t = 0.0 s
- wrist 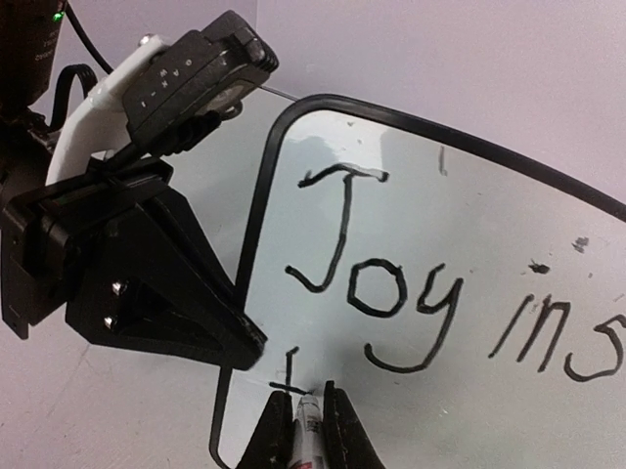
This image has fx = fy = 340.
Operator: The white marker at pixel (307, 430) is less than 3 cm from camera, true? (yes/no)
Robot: No.
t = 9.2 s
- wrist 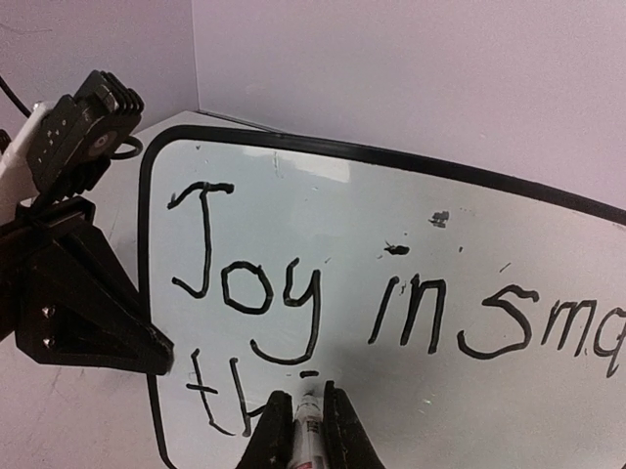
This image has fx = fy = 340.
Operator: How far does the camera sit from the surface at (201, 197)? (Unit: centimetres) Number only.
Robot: 12.0
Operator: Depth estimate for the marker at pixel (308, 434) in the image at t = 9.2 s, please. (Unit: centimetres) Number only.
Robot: 7.0
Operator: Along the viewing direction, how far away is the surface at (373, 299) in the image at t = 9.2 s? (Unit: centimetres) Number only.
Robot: 11.5
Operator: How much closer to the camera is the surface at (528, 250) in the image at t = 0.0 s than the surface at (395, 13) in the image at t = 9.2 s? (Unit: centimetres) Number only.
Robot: 31.5
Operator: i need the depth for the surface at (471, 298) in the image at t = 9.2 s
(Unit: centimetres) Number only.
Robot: 10.7
